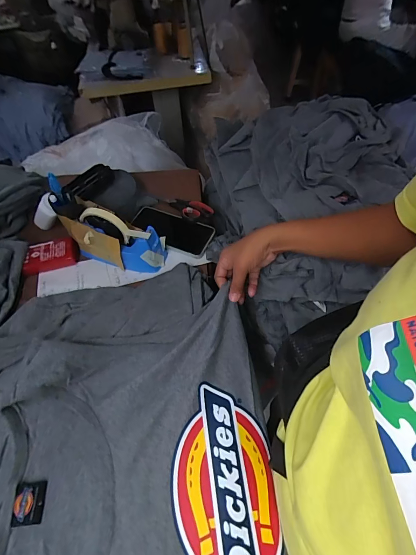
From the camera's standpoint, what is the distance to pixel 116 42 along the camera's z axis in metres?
1.301

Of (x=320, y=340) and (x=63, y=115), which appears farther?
(x=63, y=115)

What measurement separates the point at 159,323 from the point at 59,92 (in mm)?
1774

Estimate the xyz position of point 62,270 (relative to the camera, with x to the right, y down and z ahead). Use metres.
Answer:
(-0.267, -0.012, 0.573)

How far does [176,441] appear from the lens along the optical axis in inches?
15.37

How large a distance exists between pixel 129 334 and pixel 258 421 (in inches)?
8.72

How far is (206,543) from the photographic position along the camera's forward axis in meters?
0.335

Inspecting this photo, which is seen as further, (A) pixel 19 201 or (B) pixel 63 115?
(B) pixel 63 115

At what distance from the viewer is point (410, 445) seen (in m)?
0.157

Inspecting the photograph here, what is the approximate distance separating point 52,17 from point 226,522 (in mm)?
2089

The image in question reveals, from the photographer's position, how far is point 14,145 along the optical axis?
159.7cm

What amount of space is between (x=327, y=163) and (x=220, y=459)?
0.561m

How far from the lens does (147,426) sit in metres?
0.402

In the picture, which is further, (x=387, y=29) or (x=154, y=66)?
(x=387, y=29)

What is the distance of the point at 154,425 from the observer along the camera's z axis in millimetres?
409

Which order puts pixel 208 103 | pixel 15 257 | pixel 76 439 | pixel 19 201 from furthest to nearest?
pixel 208 103
pixel 19 201
pixel 15 257
pixel 76 439

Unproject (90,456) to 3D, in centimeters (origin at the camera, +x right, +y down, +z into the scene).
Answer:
(-14.7, 22.3, 38.7)

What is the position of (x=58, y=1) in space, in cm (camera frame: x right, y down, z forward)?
(-69.6, -128.6, 144.9)

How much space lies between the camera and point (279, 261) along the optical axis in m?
0.500

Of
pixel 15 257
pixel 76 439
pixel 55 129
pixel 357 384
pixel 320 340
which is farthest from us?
pixel 55 129

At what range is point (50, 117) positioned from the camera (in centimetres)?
159.9

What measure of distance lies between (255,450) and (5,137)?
1.853 m

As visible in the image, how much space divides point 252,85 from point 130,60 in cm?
49.0
